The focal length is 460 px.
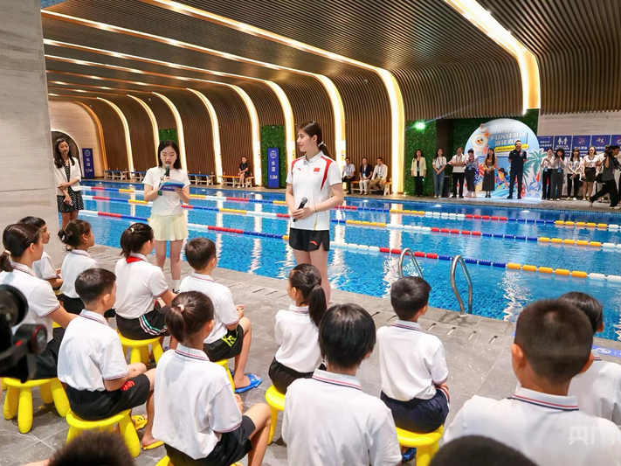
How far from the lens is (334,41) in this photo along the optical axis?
1162 cm

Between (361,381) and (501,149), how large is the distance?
15584 mm

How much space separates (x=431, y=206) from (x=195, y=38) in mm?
8750

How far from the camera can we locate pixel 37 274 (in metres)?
4.11

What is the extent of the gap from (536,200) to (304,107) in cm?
1032

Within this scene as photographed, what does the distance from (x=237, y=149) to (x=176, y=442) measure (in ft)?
74.1

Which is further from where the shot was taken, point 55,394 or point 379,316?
point 379,316

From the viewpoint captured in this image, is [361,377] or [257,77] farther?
[257,77]

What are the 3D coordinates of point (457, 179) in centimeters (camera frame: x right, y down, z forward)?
(533, -193, 1678)

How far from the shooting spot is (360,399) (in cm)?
170

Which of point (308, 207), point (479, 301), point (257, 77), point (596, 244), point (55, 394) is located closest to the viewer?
point (55, 394)

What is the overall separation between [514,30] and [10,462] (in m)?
12.1

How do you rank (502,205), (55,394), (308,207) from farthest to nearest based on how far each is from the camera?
(502,205)
(308,207)
(55,394)

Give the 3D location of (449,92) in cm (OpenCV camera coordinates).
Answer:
(494, -501, 1645)

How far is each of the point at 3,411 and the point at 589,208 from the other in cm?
1451

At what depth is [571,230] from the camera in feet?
35.4

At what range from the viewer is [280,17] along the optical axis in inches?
386

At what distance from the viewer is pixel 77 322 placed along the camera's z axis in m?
2.46

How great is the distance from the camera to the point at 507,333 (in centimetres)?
429

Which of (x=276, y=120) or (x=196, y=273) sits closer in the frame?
(x=196, y=273)

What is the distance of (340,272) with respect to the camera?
7.86m

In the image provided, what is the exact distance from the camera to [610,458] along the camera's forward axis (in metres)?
1.33

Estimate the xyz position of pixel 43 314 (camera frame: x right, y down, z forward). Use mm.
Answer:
(-1686, 512, 2892)
